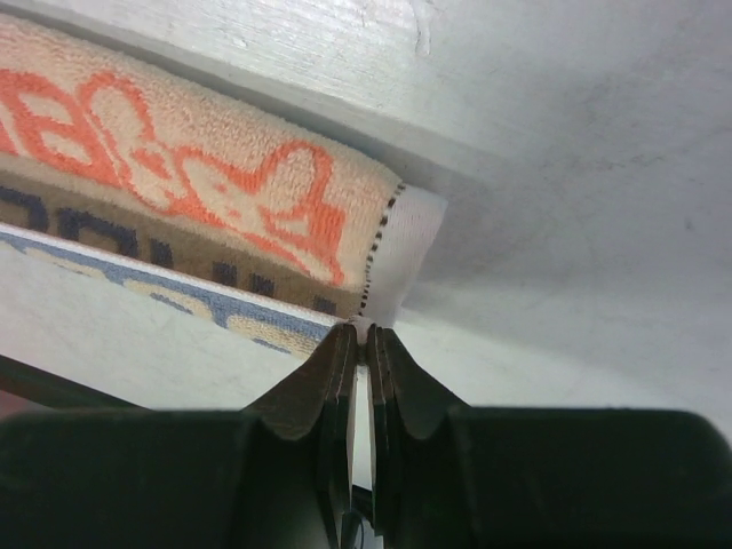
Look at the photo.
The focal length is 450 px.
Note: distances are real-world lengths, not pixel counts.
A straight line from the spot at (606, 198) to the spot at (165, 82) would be 120 millimeters long.
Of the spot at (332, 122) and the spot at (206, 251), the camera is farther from the spot at (206, 251).
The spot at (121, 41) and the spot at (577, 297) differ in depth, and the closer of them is the spot at (121, 41).
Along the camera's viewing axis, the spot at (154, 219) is 153 millimeters out.
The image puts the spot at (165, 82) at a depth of 119 millimeters.
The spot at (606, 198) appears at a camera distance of 117 millimeters.
